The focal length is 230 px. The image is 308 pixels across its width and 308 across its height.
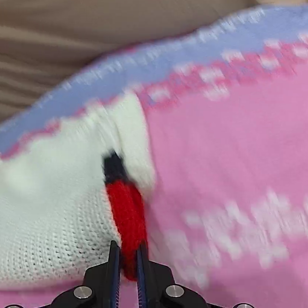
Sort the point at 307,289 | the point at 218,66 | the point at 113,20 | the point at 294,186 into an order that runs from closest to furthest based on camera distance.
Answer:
the point at 307,289, the point at 294,186, the point at 218,66, the point at 113,20

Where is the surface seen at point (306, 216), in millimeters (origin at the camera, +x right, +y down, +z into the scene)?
(121, 42, 144)

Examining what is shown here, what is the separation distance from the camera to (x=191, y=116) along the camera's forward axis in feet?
0.941

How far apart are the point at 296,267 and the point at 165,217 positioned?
11.8 cm

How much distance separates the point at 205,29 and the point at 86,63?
1.219 ft

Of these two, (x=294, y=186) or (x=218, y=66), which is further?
(x=218, y=66)

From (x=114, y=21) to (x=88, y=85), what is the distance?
0.668 ft

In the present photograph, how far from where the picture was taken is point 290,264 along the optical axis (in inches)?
4.83

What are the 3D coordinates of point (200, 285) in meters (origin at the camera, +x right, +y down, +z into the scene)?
(0.036, 0.091, 0.139)

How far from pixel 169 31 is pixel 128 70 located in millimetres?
202

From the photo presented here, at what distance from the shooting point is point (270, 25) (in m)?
0.406

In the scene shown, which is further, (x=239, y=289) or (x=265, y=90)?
(x=265, y=90)

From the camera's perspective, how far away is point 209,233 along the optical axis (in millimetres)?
169

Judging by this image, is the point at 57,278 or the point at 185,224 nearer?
the point at 57,278

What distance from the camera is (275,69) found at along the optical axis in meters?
0.311

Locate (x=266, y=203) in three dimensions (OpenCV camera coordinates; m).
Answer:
(0.093, 0.037, 0.169)

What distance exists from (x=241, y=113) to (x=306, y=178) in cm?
11.8

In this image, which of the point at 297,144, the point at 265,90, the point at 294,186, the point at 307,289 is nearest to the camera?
the point at 307,289

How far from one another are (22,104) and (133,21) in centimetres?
48.3

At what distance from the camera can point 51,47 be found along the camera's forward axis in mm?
563

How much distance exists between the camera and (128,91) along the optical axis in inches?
16.30

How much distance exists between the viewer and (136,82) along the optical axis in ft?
1.411

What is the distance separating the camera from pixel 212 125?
26.1cm
